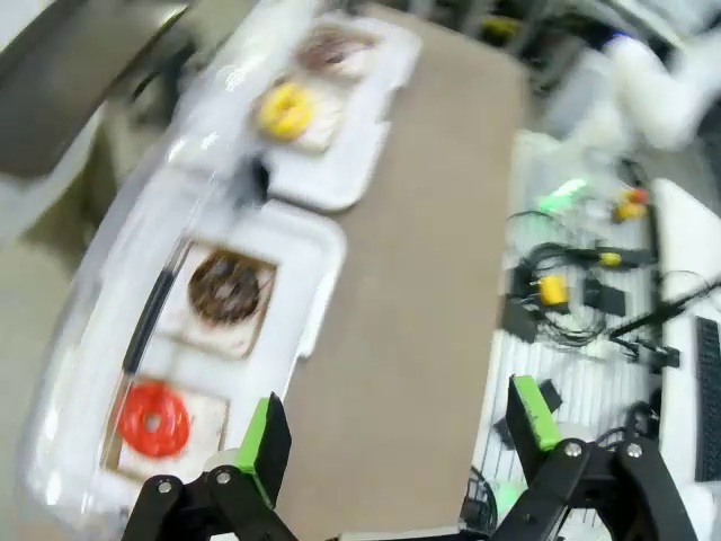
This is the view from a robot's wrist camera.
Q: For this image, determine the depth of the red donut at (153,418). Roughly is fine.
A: Close to 413 mm.
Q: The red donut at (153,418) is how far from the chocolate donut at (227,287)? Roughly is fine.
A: Close to 185 mm.
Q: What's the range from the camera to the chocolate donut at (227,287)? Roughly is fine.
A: Its depth is about 492 mm.
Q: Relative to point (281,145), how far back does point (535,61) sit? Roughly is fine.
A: Approximately 1598 mm.
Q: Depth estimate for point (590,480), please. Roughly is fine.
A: Roughly 83 mm from the viewpoint.
